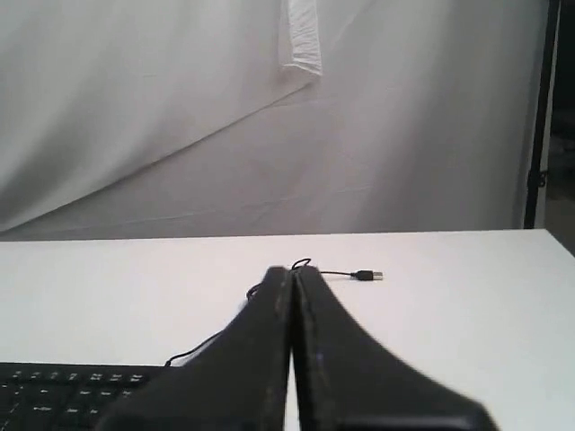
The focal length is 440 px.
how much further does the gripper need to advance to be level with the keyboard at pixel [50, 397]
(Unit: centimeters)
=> 20
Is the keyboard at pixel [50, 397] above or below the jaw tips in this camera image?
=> below
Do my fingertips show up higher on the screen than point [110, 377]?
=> yes
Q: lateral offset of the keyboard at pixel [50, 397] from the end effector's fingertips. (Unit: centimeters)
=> left: 20
